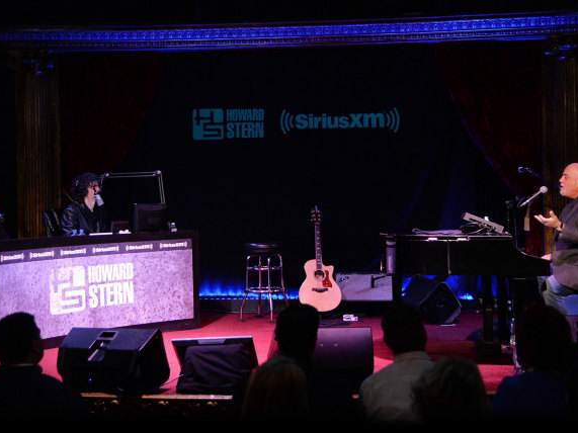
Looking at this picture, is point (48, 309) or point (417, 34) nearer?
point (48, 309)

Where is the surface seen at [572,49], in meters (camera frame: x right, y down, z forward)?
(3.28, -1.94, 8.06)

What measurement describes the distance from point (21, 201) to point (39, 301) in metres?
2.78

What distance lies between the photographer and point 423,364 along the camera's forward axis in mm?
3089

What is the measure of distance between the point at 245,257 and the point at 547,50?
4.50m

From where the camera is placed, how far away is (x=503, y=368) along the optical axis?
18.7ft

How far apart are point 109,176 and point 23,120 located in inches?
63.4

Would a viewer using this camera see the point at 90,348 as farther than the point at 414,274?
No

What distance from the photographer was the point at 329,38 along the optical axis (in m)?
8.59

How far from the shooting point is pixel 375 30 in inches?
332

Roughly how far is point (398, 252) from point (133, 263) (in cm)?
273

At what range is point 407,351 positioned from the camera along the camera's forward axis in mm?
3201

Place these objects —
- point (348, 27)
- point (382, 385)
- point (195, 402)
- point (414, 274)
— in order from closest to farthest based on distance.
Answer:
1. point (382, 385)
2. point (195, 402)
3. point (414, 274)
4. point (348, 27)

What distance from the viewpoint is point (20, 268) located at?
21.2ft

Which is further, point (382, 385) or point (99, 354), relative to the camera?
point (99, 354)

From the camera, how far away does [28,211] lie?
8.88 meters

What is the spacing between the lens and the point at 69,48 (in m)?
8.79

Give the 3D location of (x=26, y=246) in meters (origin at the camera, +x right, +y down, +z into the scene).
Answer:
(-2.43, 0.28, 6.51)

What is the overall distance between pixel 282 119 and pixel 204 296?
8.35ft

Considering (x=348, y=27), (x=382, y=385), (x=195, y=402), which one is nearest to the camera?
(x=382, y=385)

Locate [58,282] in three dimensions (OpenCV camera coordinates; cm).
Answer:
(-220, 63, 669)

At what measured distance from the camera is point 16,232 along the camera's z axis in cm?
918

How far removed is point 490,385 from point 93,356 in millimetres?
2859
